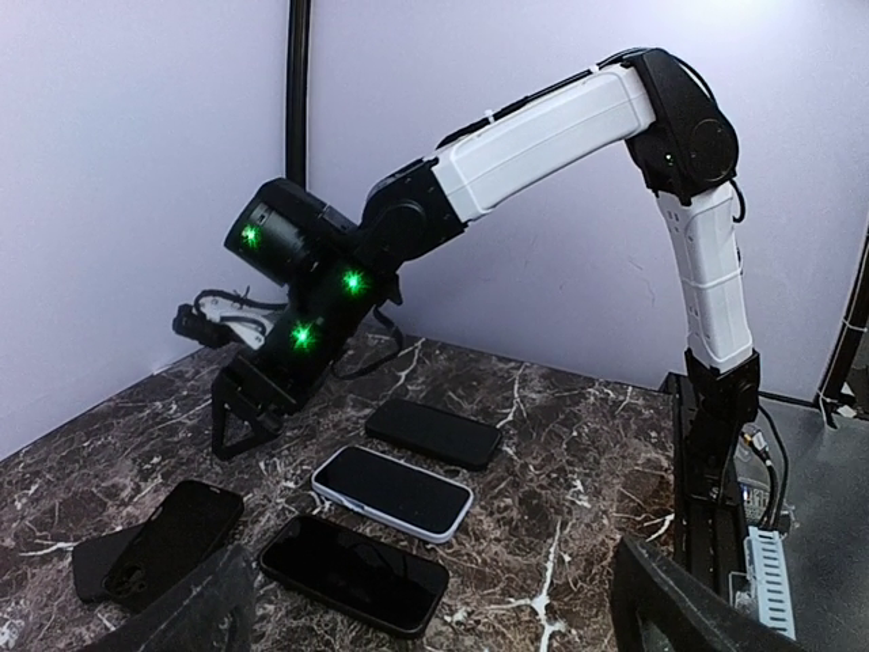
Left or right: which way must the jaws travel to line up with the black phone at (370, 580)?
Options: left | right
-> left
Question for the scene: gripper goes 6.9 cm ahead in its facing direction — is the black phone at (370, 580) still beyond it?
Options: No | Yes
-> Yes
How far in front of the end effector tip, along its axis, is the white-rimmed phone at (402, 496)?
Options: 25.9 cm | 4.1 cm | 7.5 cm | 14.0 cm
-> 25.9 cm
Which way should the end effector shift to line up with the white-rimmed phone at (402, 496), left or right?
Options: right | left
-> left
How far up or down in the gripper frame must the TCP shift to be aligned with the black phone at (370, 580)?
Options: up by 23.1 cm | down by 23.1 cm
-> down by 23.1 cm
